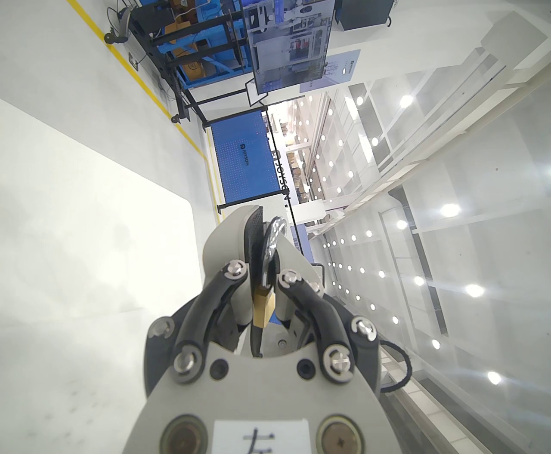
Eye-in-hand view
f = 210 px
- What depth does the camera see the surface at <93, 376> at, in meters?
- 0.24 meters.
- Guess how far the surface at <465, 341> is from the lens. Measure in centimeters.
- 452 centimeters.
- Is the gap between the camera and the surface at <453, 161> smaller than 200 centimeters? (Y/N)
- N.
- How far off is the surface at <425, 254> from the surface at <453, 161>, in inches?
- 94 inches.
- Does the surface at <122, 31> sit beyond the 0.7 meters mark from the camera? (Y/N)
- Y.
